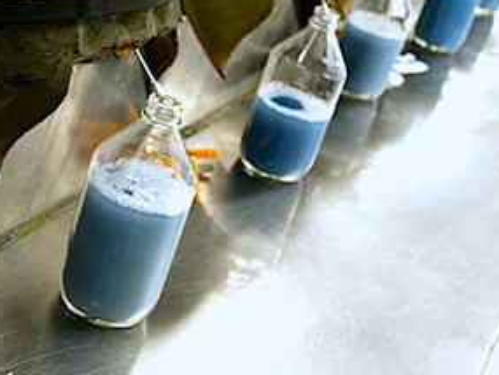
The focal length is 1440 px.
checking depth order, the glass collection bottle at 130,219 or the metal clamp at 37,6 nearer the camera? metal clamp
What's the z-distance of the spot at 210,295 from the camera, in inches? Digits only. 45.9
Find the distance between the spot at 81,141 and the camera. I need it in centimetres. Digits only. 120.6
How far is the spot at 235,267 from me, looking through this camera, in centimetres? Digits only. 121.9
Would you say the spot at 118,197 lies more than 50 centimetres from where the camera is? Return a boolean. True
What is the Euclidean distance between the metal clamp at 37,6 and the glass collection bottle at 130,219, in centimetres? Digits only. 21.2
